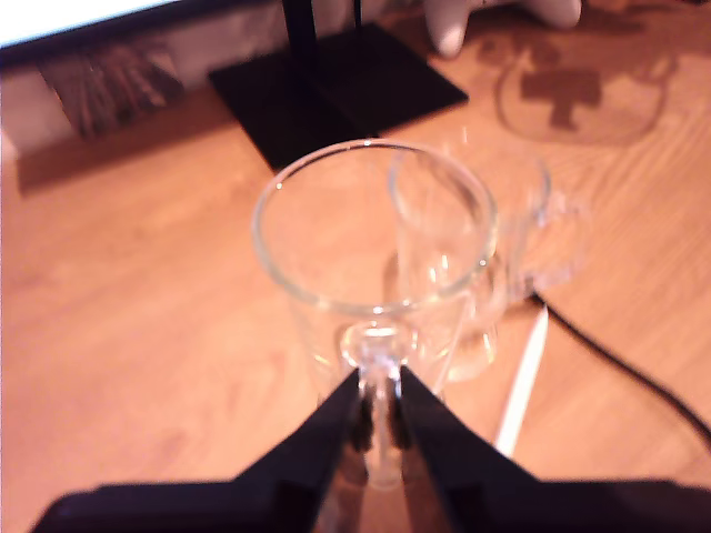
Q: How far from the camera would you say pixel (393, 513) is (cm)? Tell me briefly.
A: Its depth is about 22.3 centimetres.
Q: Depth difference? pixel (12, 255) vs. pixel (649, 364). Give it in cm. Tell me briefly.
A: Close to 8.3 centimetres.
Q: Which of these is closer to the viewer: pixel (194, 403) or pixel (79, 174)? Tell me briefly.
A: Pixel (194, 403).
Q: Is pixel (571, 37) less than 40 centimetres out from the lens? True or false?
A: false
